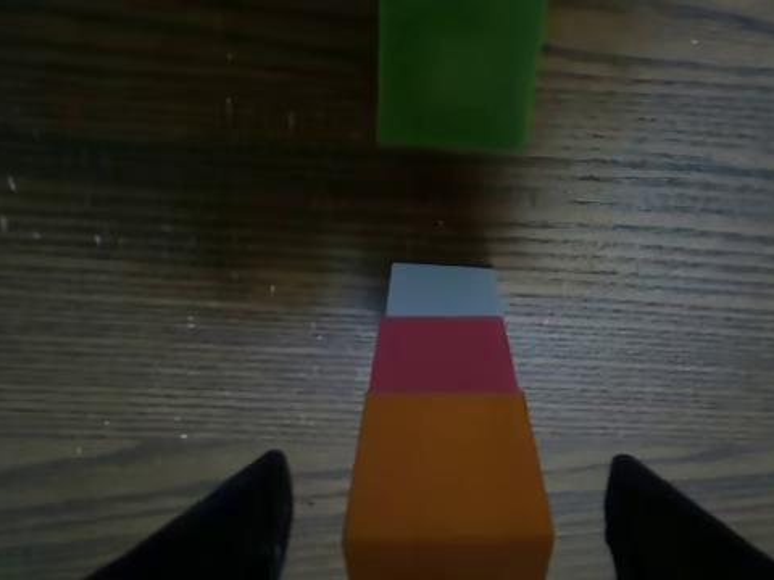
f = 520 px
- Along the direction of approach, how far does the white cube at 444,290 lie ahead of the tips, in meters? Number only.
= 0.037
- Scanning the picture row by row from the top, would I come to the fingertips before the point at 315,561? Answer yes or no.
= Yes
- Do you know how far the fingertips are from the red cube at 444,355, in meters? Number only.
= 0.024
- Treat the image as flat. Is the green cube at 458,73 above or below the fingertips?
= Above
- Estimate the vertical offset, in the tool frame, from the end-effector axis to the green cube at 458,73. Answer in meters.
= up: 0.069
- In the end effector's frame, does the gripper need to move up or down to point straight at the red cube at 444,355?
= up
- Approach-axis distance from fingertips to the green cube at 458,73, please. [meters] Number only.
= 0.020
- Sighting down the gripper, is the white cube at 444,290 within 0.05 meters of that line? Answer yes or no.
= Yes
